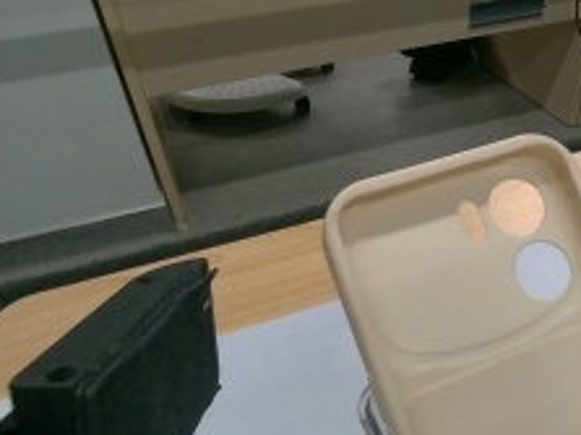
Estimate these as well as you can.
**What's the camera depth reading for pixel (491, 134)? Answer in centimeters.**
162.7 centimetres

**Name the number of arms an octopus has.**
An octopus has eight arms.

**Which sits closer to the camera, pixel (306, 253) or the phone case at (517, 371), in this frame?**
the phone case at (517, 371)

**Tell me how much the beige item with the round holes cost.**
I can't tell its price from a photo.

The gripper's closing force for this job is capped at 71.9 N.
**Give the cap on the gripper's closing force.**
71.9 N

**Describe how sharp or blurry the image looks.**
The image is somewhat soft and grainy, with little fine detail.

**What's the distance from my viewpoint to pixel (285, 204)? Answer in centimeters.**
148.9 centimetres

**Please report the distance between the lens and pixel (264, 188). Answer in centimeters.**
156.1 centimetres

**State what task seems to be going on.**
A gripper seems to be near a beige phone case at a desk, perhaps to pick it up or handle it.

